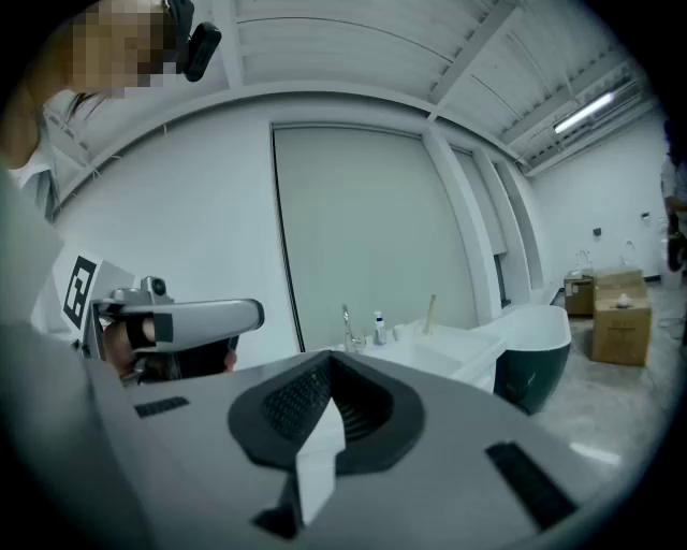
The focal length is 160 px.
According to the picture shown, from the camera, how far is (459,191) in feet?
3.856

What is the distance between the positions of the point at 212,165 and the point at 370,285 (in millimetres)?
1261

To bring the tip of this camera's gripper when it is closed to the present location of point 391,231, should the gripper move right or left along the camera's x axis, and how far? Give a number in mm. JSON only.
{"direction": "right", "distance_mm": 357}

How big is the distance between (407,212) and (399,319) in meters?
0.801

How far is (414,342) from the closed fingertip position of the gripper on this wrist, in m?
0.785

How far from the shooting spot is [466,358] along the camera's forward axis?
46.5 centimetres

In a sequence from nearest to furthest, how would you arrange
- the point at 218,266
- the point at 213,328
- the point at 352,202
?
1. the point at 213,328
2. the point at 218,266
3. the point at 352,202

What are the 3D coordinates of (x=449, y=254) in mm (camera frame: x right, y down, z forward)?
(889, -157, 1195)

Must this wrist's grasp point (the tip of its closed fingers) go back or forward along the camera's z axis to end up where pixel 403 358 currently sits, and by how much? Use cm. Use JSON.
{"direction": "forward", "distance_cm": 56.0}

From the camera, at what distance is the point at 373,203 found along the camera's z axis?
1.103 meters

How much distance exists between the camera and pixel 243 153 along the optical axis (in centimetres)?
78.1

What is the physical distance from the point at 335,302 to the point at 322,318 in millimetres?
120

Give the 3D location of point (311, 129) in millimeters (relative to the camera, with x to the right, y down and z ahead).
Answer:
(-255, -1224, 1105)

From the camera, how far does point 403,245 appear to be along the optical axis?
110.4 centimetres

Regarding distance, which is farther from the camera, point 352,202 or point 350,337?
point 352,202

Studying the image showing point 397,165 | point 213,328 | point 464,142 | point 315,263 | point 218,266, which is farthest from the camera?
point 464,142

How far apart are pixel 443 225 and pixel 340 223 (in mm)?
911

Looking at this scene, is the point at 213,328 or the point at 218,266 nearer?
the point at 213,328

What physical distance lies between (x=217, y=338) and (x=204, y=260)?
2.810ft

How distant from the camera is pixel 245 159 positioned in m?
0.780

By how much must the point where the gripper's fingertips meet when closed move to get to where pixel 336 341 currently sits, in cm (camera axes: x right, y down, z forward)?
(-2.4, 34.8, 80.5)

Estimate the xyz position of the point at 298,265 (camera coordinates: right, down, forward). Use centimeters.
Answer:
(-25.1, -4.2, 93.3)

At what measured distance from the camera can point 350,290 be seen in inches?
38.39

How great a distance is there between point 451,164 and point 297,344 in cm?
193.0

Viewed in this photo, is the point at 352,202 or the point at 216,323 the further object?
the point at 352,202

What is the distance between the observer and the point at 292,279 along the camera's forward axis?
0.913 metres

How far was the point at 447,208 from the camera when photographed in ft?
4.173
